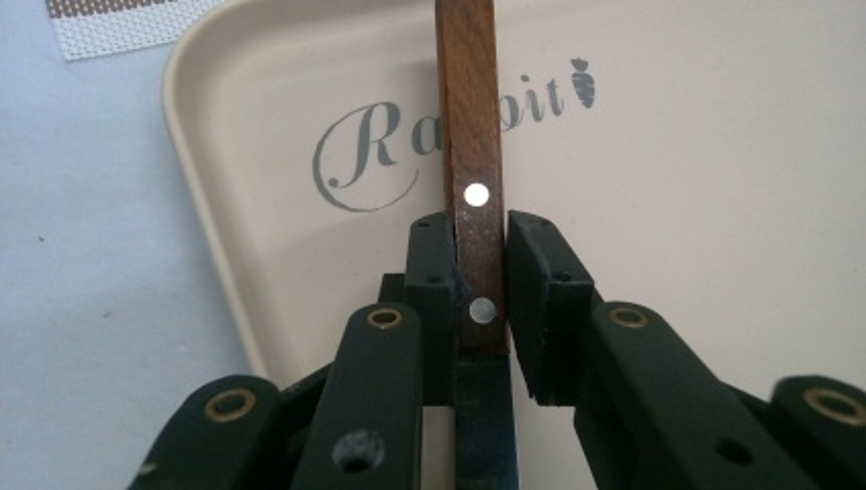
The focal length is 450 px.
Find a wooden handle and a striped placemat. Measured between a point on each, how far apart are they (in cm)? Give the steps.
Wooden handle: pixel (483, 158), depth ≈ 9.7 cm
Striped placemat: pixel (103, 27), depth ≈ 12.7 cm
Gap in the image plane ≈ 11.5 cm
Depth gap = 12.7 - 9.7 = 3.0 cm
Distance = √(gap in the image plane² + depth gap²) = √(11.5² + 3.0²) = 11.9 cm
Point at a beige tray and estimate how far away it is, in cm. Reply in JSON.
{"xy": [695, 178], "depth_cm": 14.9}
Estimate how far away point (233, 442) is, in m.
0.053
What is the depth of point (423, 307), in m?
0.077
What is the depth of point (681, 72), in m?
0.163
